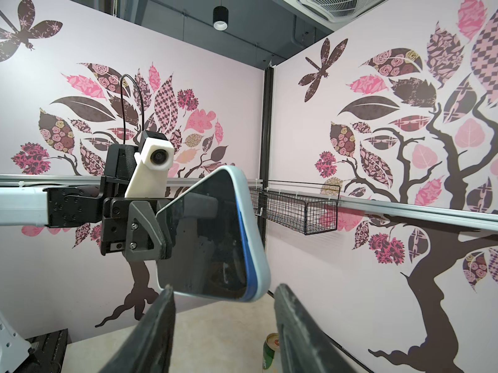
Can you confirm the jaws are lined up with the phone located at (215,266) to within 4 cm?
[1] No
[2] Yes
2
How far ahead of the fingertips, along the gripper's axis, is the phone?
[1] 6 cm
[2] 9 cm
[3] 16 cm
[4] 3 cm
4
